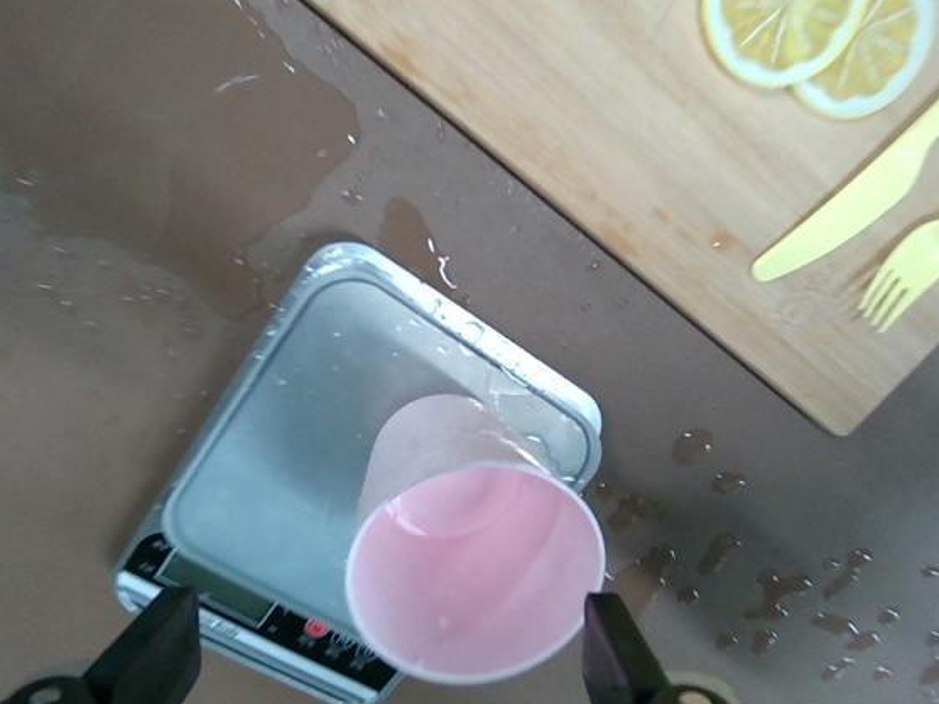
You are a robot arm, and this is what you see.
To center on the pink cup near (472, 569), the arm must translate right.
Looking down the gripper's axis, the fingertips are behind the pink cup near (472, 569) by 0.09 m.
